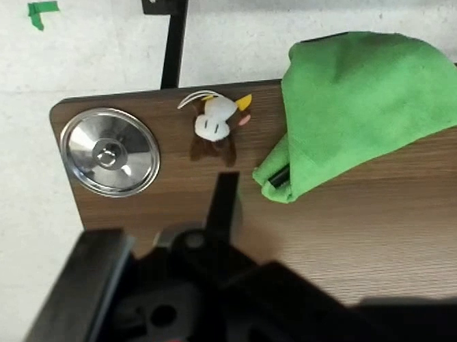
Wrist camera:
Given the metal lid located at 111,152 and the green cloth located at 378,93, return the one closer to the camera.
The green cloth
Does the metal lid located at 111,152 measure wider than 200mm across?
No
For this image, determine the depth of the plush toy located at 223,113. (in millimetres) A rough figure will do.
Roughly 451mm
